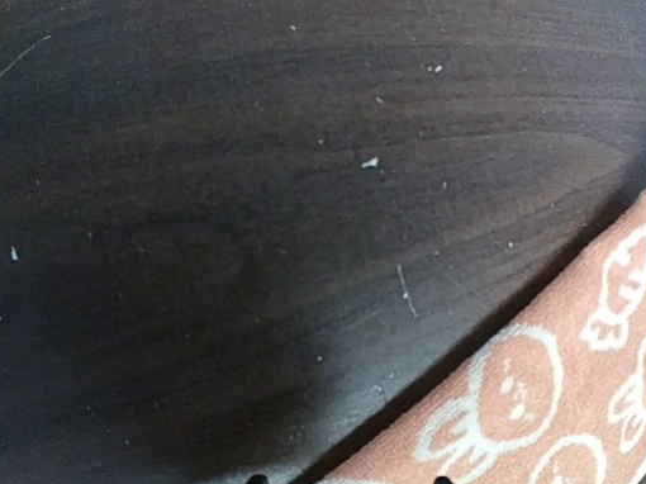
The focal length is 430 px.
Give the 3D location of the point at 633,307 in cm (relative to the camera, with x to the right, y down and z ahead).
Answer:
(13.5, 2.6, 14.9)

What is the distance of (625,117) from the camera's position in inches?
6.57

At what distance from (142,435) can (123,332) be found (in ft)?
0.110

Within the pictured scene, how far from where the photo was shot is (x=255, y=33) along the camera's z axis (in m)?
0.135

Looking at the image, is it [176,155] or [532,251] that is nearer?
[176,155]

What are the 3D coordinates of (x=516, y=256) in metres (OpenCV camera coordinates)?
(0.072, 0.005, 0.147)

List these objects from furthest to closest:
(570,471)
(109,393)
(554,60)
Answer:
(554,60) > (570,471) > (109,393)

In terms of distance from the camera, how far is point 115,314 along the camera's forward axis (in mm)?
120

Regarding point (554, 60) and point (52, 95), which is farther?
point (554, 60)

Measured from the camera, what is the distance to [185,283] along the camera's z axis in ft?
0.409

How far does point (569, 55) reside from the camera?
0.162 meters

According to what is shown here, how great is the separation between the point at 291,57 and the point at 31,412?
0.148m

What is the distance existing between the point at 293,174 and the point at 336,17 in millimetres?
63

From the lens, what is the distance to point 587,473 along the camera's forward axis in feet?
0.458

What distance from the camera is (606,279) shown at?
144 mm

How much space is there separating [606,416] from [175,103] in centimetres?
20.5

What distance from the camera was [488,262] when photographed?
144 millimetres

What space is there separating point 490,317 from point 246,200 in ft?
0.307

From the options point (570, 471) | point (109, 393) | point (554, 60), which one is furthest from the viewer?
point (554, 60)

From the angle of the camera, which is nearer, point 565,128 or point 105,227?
point 105,227

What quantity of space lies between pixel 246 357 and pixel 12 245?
0.284 feet

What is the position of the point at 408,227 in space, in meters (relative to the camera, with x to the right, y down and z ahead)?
(0.028, -0.005, 0.139)

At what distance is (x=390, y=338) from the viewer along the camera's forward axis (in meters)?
0.135
